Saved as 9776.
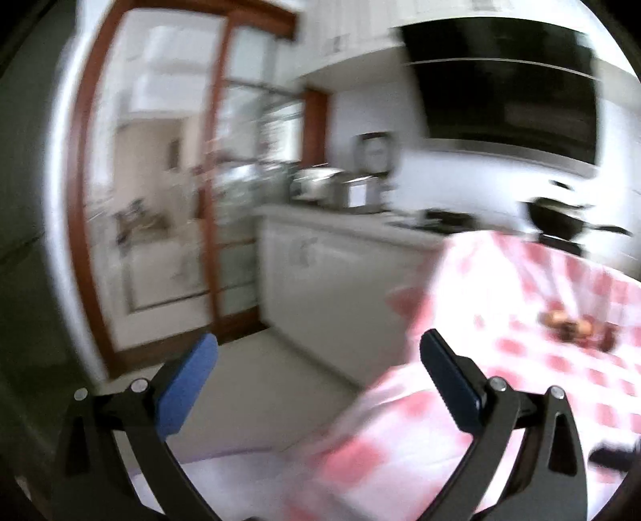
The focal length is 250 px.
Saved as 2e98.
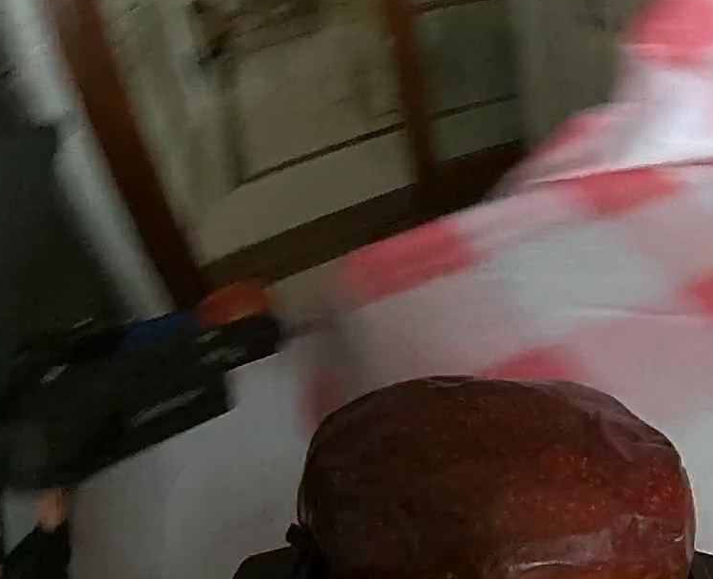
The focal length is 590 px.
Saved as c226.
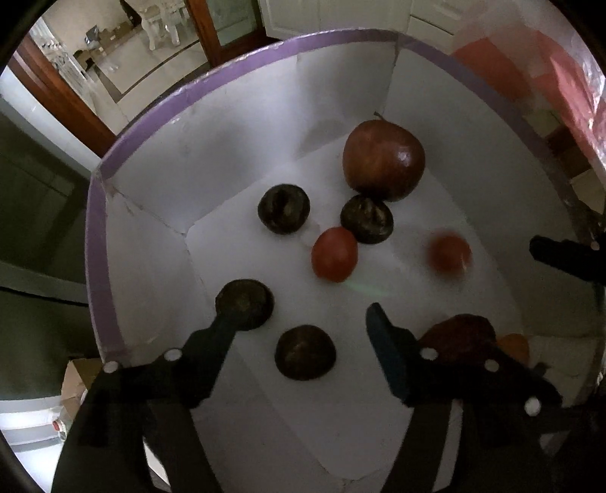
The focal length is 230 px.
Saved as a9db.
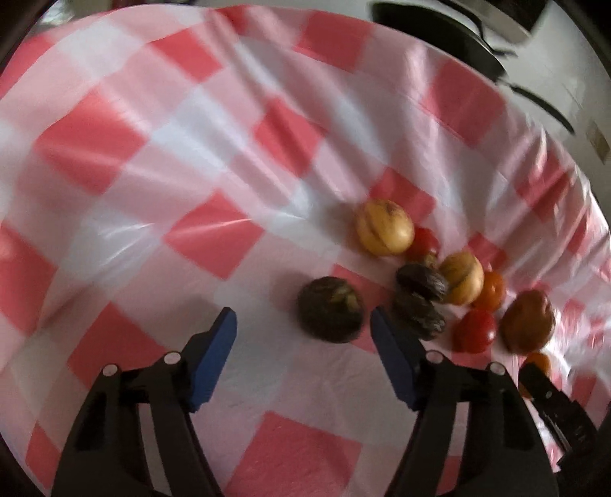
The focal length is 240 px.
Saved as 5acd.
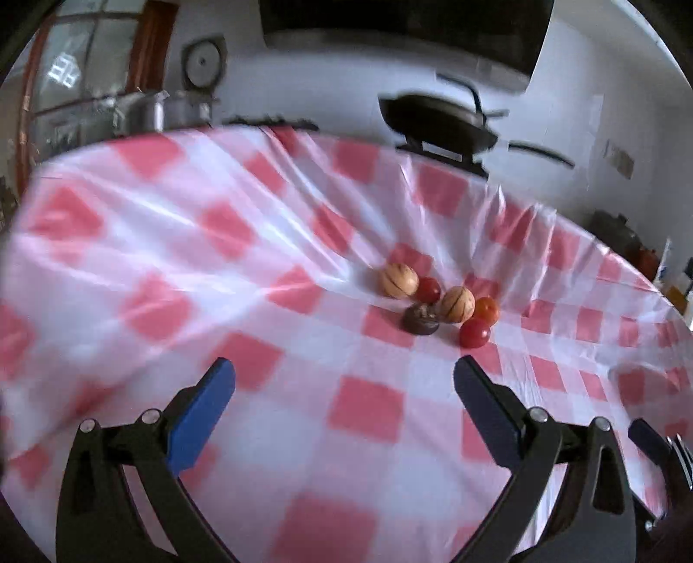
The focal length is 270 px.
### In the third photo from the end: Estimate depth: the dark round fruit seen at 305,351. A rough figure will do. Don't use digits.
Fifteen centimetres.

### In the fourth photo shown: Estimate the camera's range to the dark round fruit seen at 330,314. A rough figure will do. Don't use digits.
Twelve centimetres.

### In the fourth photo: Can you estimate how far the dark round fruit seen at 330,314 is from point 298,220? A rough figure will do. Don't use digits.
Nine centimetres.

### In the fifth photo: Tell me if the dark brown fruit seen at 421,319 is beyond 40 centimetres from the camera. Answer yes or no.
No.

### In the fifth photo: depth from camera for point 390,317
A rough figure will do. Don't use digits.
Thirty-one centimetres.

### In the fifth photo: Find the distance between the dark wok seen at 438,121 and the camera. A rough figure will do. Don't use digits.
Forty-five centimetres.

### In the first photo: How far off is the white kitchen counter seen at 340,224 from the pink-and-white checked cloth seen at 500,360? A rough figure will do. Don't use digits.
Sixty-eight centimetres.

